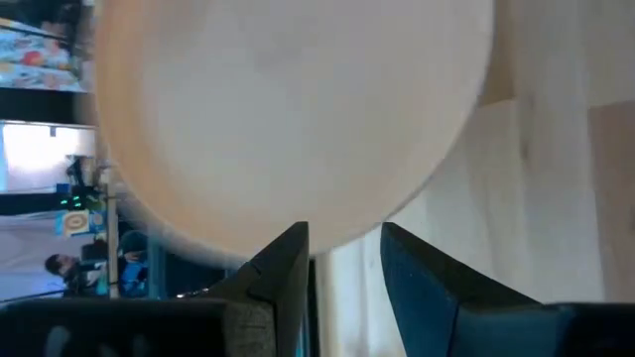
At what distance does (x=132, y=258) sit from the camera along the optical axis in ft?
10.68

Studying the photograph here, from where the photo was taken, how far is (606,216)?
8.51 inches

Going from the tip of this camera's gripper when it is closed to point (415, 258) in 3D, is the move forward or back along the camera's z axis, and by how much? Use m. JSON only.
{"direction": "back", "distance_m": 0.032}

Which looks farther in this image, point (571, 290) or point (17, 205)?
point (17, 205)

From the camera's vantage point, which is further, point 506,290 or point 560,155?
point 560,155

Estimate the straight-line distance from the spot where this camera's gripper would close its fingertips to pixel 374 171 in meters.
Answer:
0.03

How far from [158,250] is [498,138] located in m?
3.04

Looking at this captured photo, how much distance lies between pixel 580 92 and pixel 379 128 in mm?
193

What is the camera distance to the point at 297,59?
0.15 metres

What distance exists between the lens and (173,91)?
17.0 centimetres

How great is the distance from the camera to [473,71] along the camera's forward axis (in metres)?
0.11

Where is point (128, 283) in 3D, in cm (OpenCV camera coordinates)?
(-190.7, 101.7, 317.9)

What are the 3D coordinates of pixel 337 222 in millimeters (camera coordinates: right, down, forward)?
(7, 17, 129)

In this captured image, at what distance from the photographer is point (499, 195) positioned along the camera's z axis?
0.885ft

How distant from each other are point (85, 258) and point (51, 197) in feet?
2.12

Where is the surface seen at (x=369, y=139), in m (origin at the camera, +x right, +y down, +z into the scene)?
(0.020, -0.017, 0.131)

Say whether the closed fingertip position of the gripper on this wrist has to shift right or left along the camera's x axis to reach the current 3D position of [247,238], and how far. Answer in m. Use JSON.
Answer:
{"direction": "left", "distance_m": 0.042}

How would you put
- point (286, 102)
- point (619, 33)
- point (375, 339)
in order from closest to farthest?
point (286, 102) → point (619, 33) → point (375, 339)

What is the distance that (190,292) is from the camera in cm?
278.8

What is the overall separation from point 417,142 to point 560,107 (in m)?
0.19

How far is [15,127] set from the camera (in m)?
3.40

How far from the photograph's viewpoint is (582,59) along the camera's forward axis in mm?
225

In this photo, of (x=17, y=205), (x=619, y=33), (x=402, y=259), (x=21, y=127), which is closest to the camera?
(x=402, y=259)

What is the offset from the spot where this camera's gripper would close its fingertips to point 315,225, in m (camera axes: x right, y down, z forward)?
(-0.012, -0.001, 0.023)

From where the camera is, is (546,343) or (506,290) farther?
(506,290)

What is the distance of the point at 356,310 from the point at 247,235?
0.30m

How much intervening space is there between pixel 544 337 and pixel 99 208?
10.732 feet
